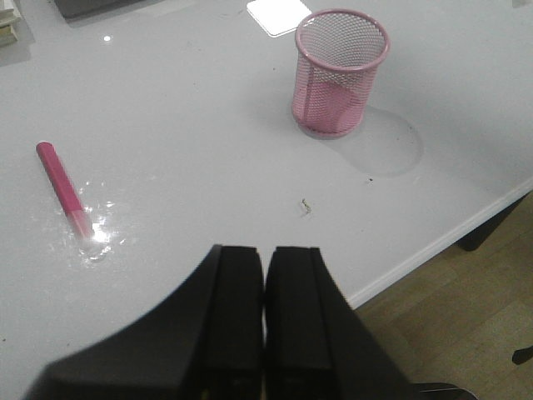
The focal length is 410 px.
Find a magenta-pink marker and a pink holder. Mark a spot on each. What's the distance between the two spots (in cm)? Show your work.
Magenta-pink marker: at (63, 189), depth ~ 39.1 cm
Pink holder: at (341, 71), depth ~ 36.2 cm
Difference across the image ~ 28.0 cm
Depth difference = 39.1 - 36.2 = 2.9 cm
Distance = sqrt(difference across the image**2 + depth difference**2) = sqrt(28.0**2 + 2.9**2) = 28.1 cm
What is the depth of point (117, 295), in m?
0.35
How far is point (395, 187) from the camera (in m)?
0.42
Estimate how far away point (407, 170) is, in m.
0.43
